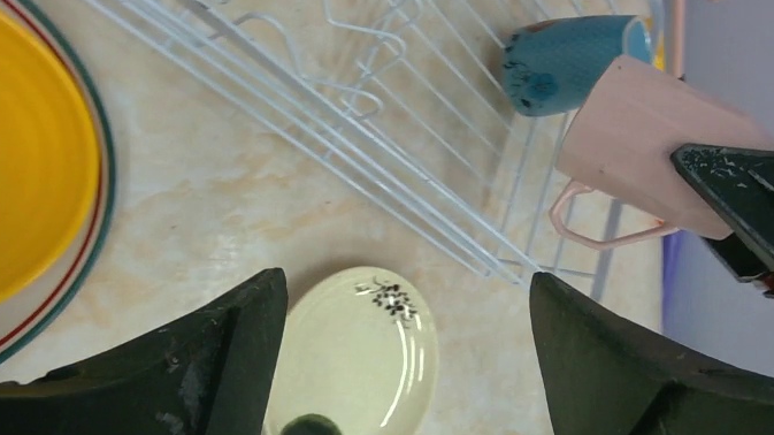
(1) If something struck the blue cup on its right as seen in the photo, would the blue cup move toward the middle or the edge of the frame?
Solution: the middle
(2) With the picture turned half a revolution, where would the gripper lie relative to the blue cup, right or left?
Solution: right
